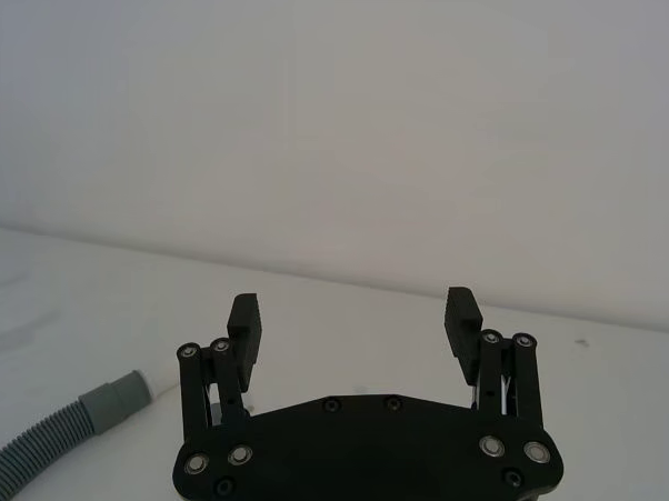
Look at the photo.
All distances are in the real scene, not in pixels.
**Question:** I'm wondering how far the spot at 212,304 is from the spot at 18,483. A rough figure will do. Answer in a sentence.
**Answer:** From the spot at 18,483 to the spot at 212,304 it is 16 cm.

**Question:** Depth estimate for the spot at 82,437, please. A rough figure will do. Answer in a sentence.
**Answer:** The scene depth at the spot at 82,437 is 25 cm.

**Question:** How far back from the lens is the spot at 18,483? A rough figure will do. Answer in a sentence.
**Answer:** The spot at 18,483 sits 23 cm from the camera.

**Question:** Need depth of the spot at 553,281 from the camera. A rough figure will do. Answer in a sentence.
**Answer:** The picture puts the spot at 553,281 at a depth of 39 cm.

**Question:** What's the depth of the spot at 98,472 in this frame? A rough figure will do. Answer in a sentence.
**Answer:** The spot at 98,472 lies at roughly 24 cm from the camera.

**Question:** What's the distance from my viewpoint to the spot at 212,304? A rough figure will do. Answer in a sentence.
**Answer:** The spot at 212,304 appears at a camera distance of 35 cm.

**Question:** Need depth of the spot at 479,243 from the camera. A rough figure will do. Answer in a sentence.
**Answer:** The scene depth at the spot at 479,243 is 39 cm.

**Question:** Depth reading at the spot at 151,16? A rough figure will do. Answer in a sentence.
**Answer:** Measured from the camera, the spot at 151,16 is 35 cm away.

